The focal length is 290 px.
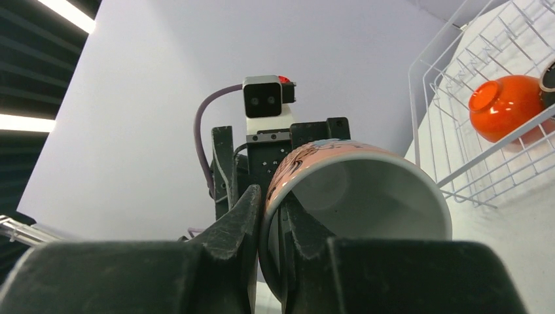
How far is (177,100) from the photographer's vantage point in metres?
0.791

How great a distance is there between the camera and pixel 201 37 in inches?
30.78

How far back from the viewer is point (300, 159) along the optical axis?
12.9cm

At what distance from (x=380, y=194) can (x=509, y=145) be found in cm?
44.5

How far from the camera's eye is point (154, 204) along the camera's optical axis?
80.9cm

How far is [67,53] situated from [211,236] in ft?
11.050

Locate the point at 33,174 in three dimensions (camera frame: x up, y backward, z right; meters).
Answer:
(-0.052, -0.793, -0.684)

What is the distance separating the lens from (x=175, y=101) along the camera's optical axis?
0.791 metres

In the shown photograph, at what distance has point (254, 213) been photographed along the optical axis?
104 mm

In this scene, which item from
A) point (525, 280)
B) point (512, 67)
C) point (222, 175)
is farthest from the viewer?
point (512, 67)

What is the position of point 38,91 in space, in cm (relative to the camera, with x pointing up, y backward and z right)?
(58.6, -254.4, -215.1)

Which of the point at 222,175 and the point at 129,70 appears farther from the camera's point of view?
the point at 129,70

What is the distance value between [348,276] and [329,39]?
2.792ft

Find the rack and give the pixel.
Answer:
(458,78)

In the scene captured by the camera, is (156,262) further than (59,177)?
No

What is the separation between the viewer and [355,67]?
0.805m

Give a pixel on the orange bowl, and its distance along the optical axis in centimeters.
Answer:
(507, 104), 40.9 centimeters

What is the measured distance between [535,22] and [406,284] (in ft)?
2.407

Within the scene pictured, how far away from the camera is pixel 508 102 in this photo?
1.339 feet
